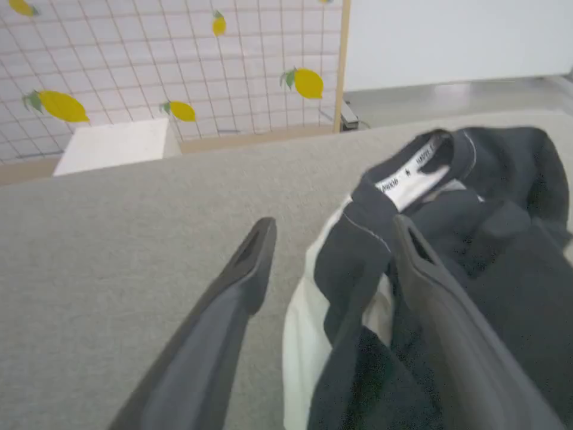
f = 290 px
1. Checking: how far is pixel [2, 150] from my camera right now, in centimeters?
75.5 cm
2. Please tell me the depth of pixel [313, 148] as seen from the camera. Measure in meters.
0.336 m
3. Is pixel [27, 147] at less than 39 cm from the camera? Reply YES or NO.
NO
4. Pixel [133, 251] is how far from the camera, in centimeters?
24.9 cm
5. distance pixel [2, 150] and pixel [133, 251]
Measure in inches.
30.5 in
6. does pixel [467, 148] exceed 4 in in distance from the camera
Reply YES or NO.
YES
